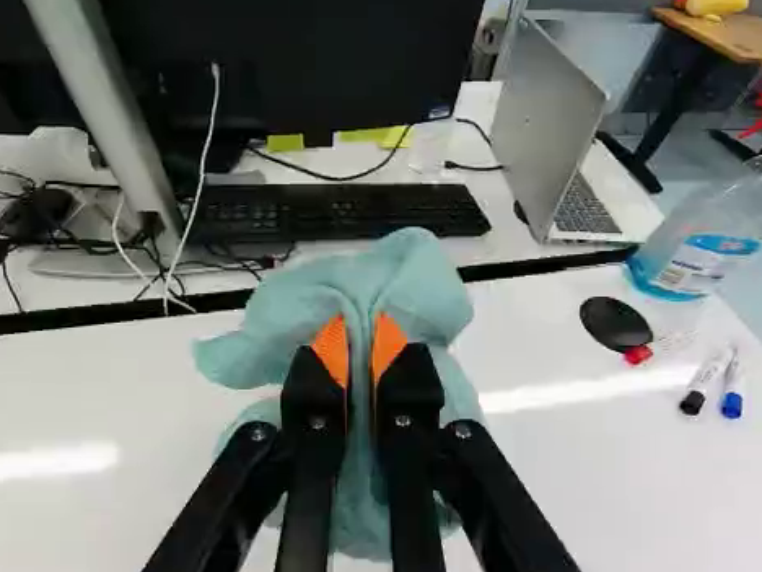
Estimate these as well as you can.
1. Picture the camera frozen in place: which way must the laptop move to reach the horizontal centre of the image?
left
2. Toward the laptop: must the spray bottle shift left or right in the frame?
left
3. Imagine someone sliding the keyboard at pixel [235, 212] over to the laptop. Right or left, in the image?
right
